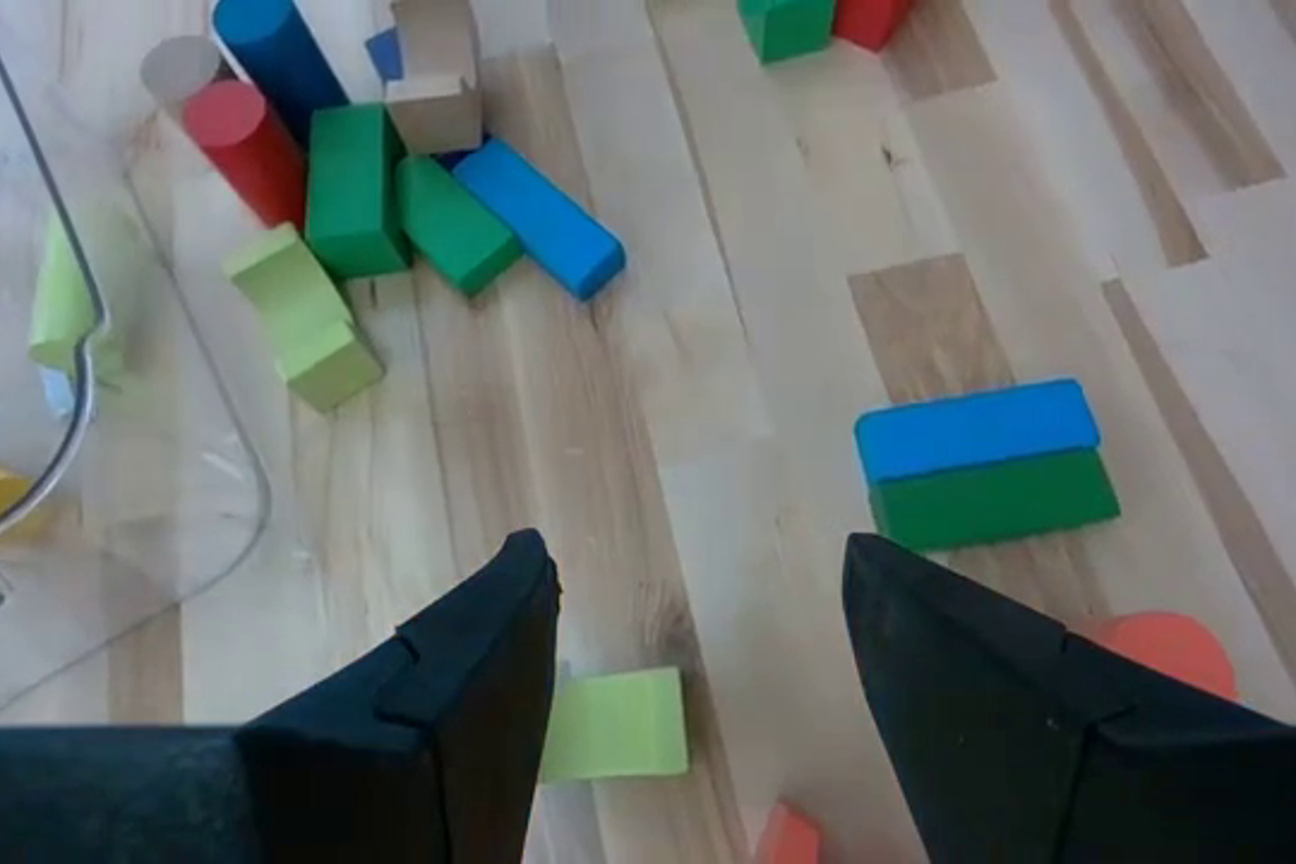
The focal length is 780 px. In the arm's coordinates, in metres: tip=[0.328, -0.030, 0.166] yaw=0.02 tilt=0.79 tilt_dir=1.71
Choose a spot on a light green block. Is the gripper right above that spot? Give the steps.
Light green block: at (618, 711)
Going straight down, the gripper lands at: (718, 703)
Offset right in the picture ≈ -0.030 m
Offset up in the picture ≈ -0.004 m
Picture right, in the arm's axes = (cos(yaw), sin(yaw)) = (cos(0.02), sin(0.02)) = (1.000, 0.020)
Picture up, in the arm's axes = (-sin(yaw), cos(yaw)) = (-0.020, 1.000)
Move = offset right · picture right + offset up · picture up = -0.030 · (1.000, 0.020) + (-0.004) · (-0.020, 1.000) = (-0.030, -0.005) m
Goal = tip + move = (0.328, -0.030) + (-0.030, -0.005) = (0.298, -0.035) m
Length of the move = √((-0.030)² + (-0.005)²) = 0.030 m
Lined up (within 0.02 m)? 0.030 ≥ 0.02, so no
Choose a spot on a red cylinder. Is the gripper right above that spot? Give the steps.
Red cylinder: at (241, 135)
Going straight down, the gripper lands at: (718, 703)
Offset right in the picture ≈ -0.154 m
Offset up in the picture ≈ 0.178 m
Picture right, in the arm's axes = (cos(yaw), sin(yaw)) = (cos(0.02), sin(0.02)) = (1.000, 0.020)
Picture up, in the arm's axes = (-sin(yaw), cos(yaw)) = (-0.020, 1.000)
Move = offset right · picture right + offset up · picture up = -0.154 · (1.000, 0.020) + 0.178 · (-0.020, 1.000) = (-0.158, 0.175) m
Goal = tip + move = (0.328, -0.030) + (-0.158, 0.175) = (0.170, 0.145) m
Length of the move = √((-0.158)² + 0.175²) = 0.236 m
Lined up (within 0.02 m)? 0.236 ≥ 0.02, so no
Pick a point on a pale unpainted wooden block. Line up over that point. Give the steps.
Pale unpainted wooden block: at (433, 99)
Going straight down, the gripper lands at: (718, 703)
Offset right in the picture ≈ -0.095 m
Offset up in the picture ≈ 0.206 m
Picture right, in the arm's axes = (cos(yaw), sin(yaw)) = (cos(0.02), sin(0.02)) = (1.000, 0.020)
Picture up, in the arm's axes = (-sin(yaw), cos(yaw)) = (-0.020, 1.000)
Move = offset right · picture right + offset up · picture up = -0.095 · (1.000, 0.020) + 0.206 · (-0.020, 1.000) = (-0.099, 0.204) m
Goal = tip + move = (0.328, -0.030) + (-0.099, 0.204) = (0.229, 0.174) m
Length of the move = √((-0.099)² + 0.204²) = 0.227 m
Lined up before moving (within 0.02 m)? 0.227 ≥ 0.02, so no
